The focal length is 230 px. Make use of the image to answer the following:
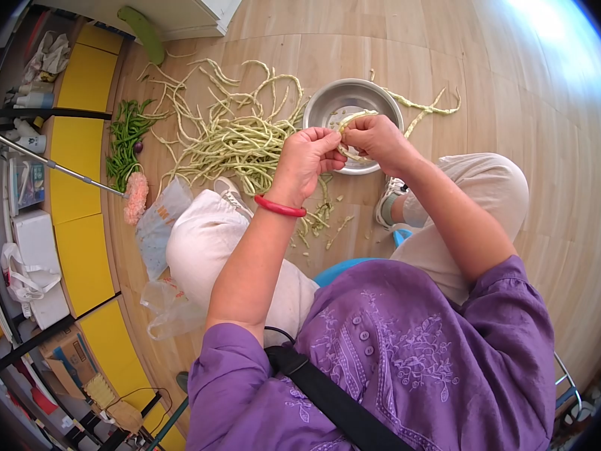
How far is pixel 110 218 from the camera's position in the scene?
972 millimetres

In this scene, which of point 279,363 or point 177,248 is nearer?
point 279,363

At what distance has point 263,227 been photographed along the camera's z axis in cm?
29.1

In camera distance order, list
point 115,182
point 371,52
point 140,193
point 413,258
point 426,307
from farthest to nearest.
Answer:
point 115,182
point 140,193
point 371,52
point 413,258
point 426,307

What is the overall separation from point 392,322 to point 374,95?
0.616 meters

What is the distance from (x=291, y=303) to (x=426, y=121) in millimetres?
674

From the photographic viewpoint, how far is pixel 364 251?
0.746m

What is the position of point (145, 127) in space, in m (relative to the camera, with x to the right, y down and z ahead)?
(-0.698, -0.437, 0.796)

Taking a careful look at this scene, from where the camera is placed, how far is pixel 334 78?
0.634 metres

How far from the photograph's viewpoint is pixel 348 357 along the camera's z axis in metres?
0.224

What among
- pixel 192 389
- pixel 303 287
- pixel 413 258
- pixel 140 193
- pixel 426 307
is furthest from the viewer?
pixel 140 193

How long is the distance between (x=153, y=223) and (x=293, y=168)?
2.484 feet

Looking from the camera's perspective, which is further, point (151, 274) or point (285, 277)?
point (151, 274)

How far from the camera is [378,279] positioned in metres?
0.394

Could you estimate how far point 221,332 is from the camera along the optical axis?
26.1cm

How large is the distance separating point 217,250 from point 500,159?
18.78 inches

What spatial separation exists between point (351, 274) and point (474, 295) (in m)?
0.235

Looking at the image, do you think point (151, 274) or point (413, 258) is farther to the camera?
point (151, 274)

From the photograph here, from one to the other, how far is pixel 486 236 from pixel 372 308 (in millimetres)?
188

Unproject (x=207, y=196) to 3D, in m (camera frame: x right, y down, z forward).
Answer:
(-0.219, -0.067, 0.511)

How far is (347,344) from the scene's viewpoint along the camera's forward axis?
0.241 meters

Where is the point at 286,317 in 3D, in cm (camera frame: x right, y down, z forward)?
(-2.5, 16.0, 37.9)

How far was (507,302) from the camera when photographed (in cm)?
17.6
